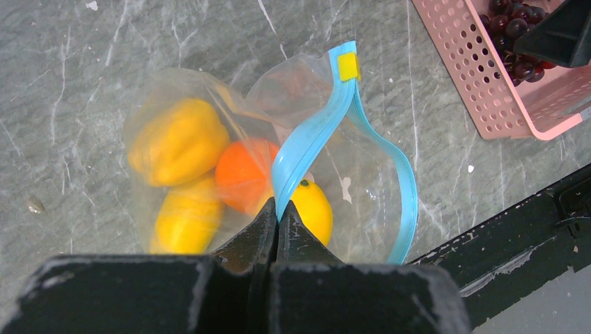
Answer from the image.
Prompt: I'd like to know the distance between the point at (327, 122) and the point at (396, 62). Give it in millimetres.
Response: 309

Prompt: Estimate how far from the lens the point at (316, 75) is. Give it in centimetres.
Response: 36.9

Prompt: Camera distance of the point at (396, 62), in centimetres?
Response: 39.0

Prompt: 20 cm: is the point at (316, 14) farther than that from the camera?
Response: Yes

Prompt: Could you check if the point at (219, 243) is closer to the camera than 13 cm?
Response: No

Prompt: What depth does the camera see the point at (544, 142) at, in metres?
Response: 0.421

